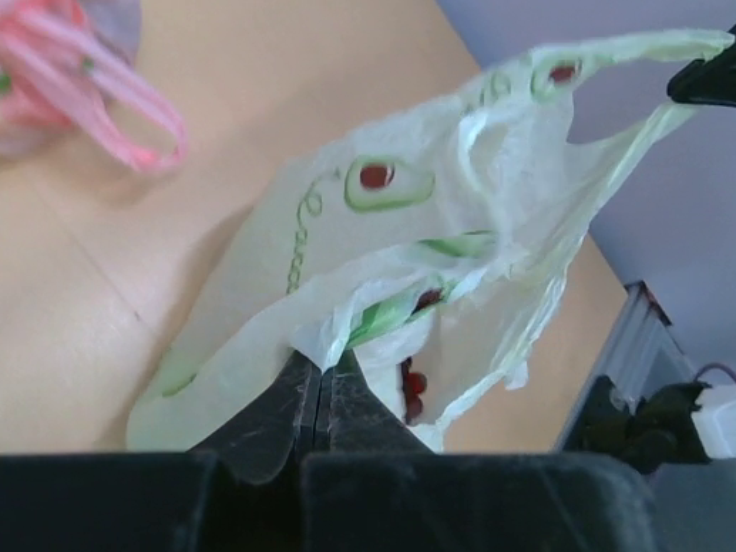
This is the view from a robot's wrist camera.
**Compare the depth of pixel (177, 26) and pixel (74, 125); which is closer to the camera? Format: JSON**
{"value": "pixel (74, 125)"}

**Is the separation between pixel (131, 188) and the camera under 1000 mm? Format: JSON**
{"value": true}

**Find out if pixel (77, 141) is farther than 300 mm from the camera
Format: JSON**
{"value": true}

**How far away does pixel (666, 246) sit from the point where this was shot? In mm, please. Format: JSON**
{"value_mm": 808}

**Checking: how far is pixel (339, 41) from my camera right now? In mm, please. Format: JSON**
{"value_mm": 632}

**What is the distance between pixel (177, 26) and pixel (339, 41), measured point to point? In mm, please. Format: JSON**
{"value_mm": 193}

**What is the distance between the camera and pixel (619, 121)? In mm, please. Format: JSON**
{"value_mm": 748}

